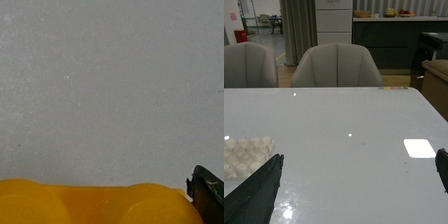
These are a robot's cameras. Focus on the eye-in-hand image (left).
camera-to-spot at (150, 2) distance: 21.3 cm
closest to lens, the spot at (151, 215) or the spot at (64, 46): the spot at (151, 215)
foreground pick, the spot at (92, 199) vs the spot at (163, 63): the spot at (92, 199)
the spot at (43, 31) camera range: 18.9 cm
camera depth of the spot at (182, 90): 19.5 cm
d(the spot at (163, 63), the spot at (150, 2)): 3.6 cm
